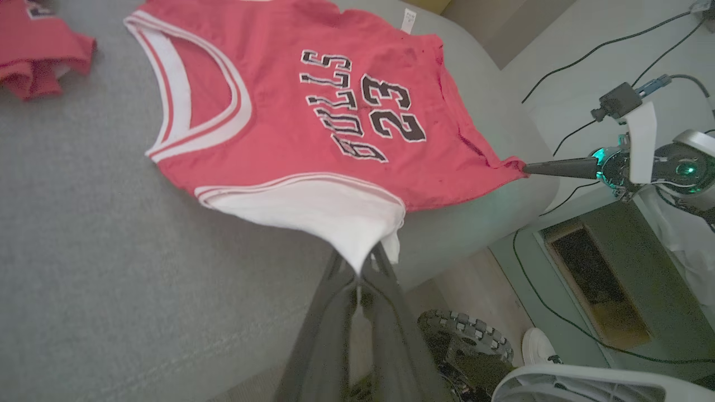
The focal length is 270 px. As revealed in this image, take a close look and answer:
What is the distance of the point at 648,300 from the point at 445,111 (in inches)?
30.85

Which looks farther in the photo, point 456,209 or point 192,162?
point 456,209

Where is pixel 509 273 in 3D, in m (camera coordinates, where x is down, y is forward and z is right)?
(0.200, 0.897, 0.504)

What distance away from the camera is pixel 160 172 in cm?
19.7

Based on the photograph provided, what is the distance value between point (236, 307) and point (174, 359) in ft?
0.16

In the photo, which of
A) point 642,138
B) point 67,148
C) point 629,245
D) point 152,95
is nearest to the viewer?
point 67,148

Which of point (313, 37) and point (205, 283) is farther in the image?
point (313, 37)

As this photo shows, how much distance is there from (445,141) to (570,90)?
2.398 ft

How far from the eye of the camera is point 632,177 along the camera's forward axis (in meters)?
0.28

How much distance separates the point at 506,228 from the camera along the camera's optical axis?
1.474 ft

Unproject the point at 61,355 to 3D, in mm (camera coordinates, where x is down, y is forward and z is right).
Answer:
(84, 147, -173)

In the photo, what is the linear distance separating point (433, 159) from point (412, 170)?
0.05 metres

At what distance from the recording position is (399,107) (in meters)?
0.35

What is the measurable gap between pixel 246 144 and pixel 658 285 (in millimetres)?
985

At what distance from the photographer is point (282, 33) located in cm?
29.9

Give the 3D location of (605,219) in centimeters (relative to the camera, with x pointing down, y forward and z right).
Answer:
(1.8, 69.3, 65.0)

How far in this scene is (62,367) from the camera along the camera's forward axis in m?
0.15

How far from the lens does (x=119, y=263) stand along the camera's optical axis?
171 millimetres

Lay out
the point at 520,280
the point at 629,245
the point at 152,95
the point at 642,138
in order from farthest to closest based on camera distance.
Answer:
the point at 520,280, the point at 629,245, the point at 642,138, the point at 152,95

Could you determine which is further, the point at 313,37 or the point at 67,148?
the point at 313,37

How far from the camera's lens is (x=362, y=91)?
0.33m

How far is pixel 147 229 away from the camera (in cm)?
18.4

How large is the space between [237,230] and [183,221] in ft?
0.12
